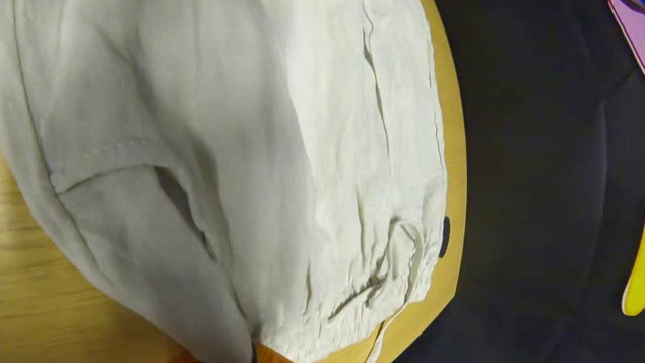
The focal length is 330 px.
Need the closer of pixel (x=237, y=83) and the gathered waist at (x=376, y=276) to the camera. Pixel (x=237, y=83)
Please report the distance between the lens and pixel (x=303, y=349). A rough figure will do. 7 inches
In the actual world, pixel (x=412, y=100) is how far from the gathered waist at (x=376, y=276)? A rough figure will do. 7 inches
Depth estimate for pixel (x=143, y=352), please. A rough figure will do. 4 inches
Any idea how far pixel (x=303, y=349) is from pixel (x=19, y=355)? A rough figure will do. 6 inches
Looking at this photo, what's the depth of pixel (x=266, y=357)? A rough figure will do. 4 inches
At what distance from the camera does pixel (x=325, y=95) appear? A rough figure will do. 7 inches
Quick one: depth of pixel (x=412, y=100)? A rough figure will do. 12 inches
